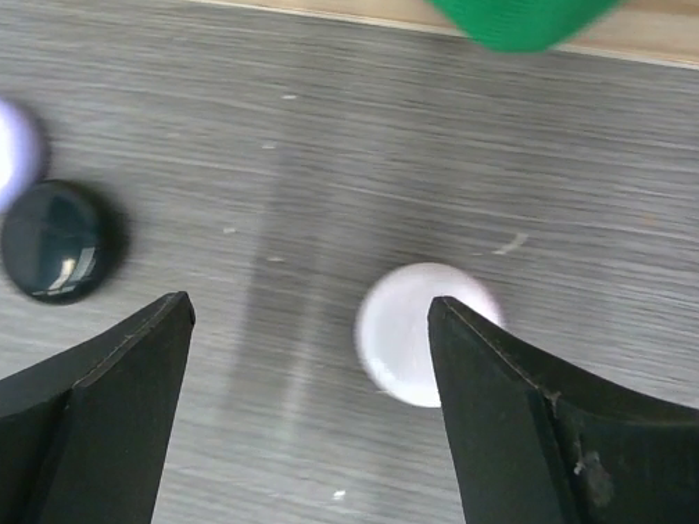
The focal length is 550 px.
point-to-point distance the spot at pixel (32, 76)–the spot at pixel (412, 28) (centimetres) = 16.1
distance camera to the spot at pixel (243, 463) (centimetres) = 20.7
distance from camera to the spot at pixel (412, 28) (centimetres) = 20.7
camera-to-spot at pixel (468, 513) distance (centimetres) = 11.9
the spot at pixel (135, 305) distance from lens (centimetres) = 21.3
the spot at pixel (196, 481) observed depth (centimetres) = 20.8
